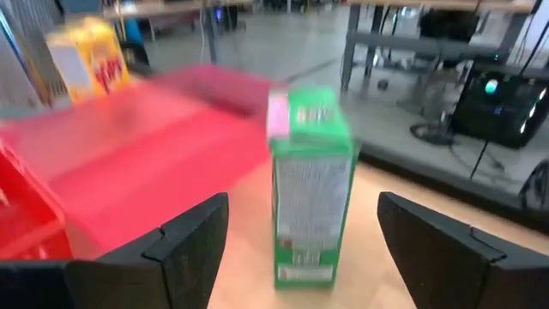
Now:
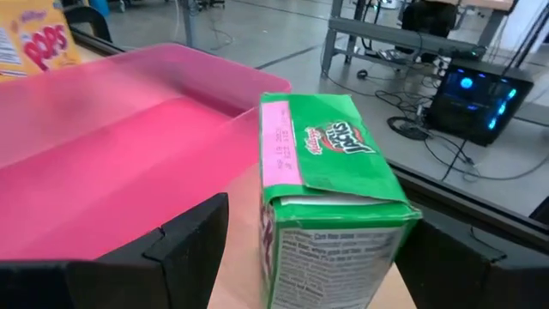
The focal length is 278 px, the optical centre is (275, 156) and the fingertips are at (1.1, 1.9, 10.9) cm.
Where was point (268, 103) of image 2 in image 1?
[273, 95]
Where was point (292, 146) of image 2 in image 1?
[286, 119]
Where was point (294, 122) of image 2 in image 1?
[291, 108]
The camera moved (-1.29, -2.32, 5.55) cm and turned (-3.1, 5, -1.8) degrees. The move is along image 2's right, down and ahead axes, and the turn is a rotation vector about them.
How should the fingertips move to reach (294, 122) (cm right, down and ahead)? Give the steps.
In image 1: (291, 108)
Lens distortion: small
Corrected for the turn = (291, 108) rotated by (3.1, -5, 1.8) degrees = (269, 93)
Shift in y = 93 - 122 = -29 px
Pixels from centre = 93 - 156 = -63 px
Depth = (focal length * move down - pixels from centre * move ahead) / shift = (278 * (-2.32) - (-63) * 5.55) / (-29) = (-644.96 - (-349.65)) / (-29) = -295.31 / (-29) = 10.2 cm
Right of the camera = (x - centre x) * depth / focal length = (294 - 275) * 10.2 / 278 = 0.7 cm
Down from the camera = (y - centre y) * depth / focal length = (122 - 156) * 10.2 / 278 = -1.2 cm
Offset = (right, down, depth) - fingertips = (0.7, -1.2, 10.2) - (1.1, 1.9, 10.9) = (-0.4, -3.1, -0.7) cm
If I closed now, would that point be between the fingertips? no
